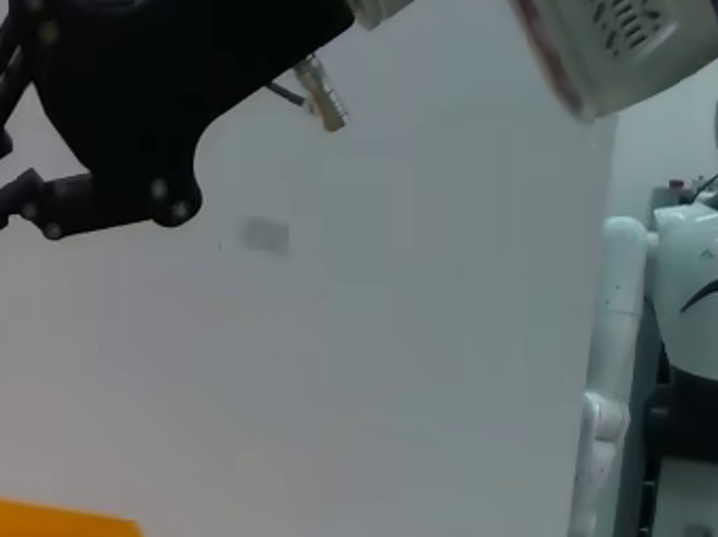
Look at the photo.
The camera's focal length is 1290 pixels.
1. Which one is less deep in the scene, the surface at (385, 302) or the surface at (617, 461)? Reply in plain English.
The surface at (385, 302) is in front.
2. Work out how far the surface at (377, 389) is from the camera's viewpoint. I need it in millimeters. Reply in plain English.
793 millimetres from the camera.
3. The surface at (26, 310) vs the surface at (676, 255): is the first one nearer the camera? Reply YES or NO.
YES
4. The surface at (370, 183) to the surface at (385, 302), how far? I need it in millimeters. Reply in plain English.
I get 74 millimetres.
